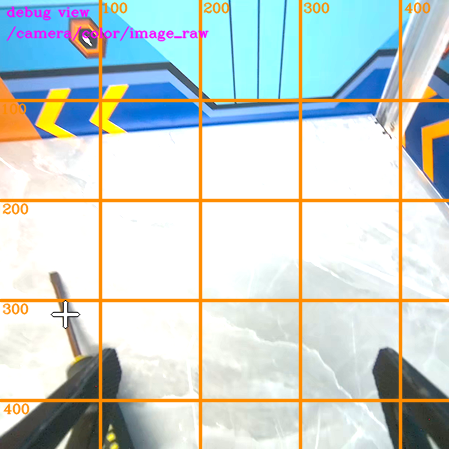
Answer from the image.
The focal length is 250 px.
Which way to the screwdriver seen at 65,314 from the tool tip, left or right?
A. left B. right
A

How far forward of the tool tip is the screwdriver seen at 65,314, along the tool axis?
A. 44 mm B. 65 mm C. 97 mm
C

